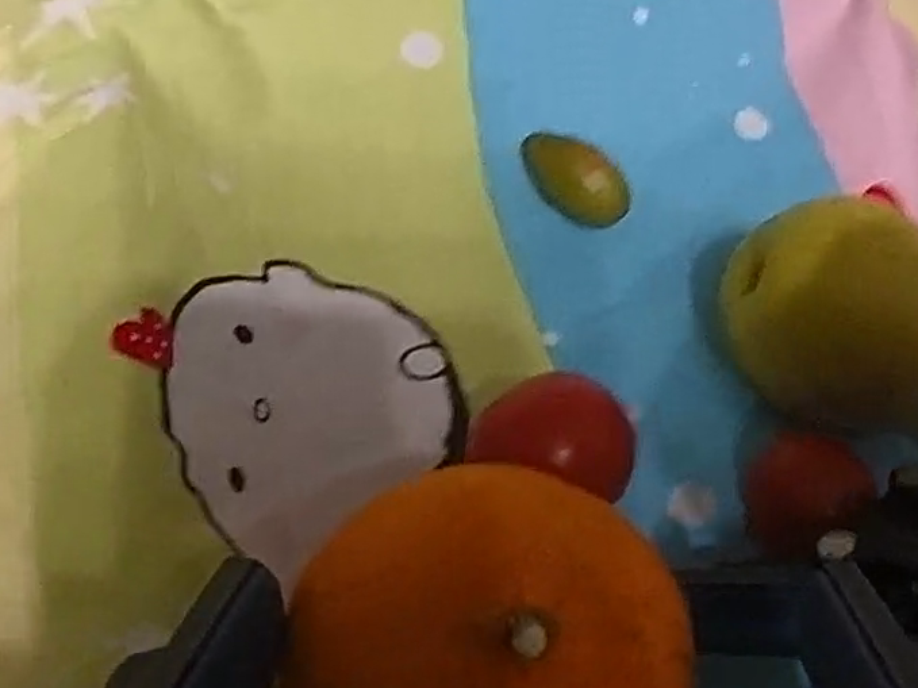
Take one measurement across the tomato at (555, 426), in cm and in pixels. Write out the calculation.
True size ≈ 2.9 cm
Edges: (489, 407), (634, 450)
Size in pixels = √((634 - 489)² + (450 - 407)²) = 151 px
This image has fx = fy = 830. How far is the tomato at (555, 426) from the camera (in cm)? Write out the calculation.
Distance from the camera = focal length · true size / size in pixels = 830 · 2.9 / 151 = 15.9 cm
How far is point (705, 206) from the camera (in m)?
0.235
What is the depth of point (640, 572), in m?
0.119
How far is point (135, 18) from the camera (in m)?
0.167
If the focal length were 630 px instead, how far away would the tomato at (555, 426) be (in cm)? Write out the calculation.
Distance from the camera = focal length · true size / size in pixels = 630 · 2.9 / 151 = 12.1 cm
